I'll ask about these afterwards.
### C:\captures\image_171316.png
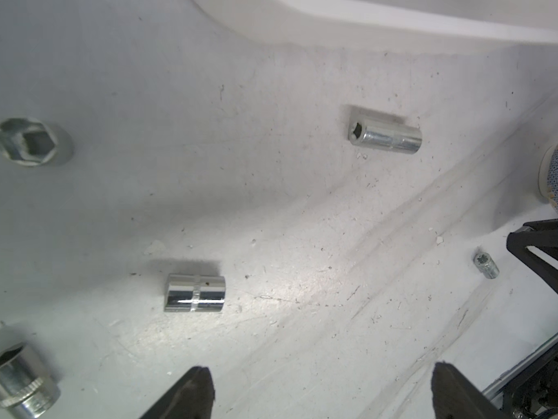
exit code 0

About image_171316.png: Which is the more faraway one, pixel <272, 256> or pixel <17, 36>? Pixel <272, 256>
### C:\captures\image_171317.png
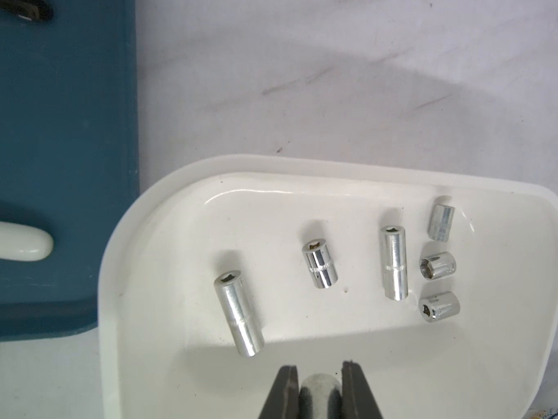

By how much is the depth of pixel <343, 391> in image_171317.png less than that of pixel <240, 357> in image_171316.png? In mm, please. 87 millimetres
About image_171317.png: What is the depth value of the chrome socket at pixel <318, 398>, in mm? Roughly 74 millimetres
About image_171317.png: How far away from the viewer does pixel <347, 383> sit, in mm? Roughly 78 millimetres
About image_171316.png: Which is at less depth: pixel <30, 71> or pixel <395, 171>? Pixel <30, 71>
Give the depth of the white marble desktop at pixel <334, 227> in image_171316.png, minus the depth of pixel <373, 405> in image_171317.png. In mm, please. 104 millimetres
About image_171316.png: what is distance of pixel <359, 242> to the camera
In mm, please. Roughly 183 millimetres
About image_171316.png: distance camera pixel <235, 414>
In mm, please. Roughly 169 millimetres
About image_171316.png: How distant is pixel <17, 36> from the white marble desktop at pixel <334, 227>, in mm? Roughly 156 millimetres
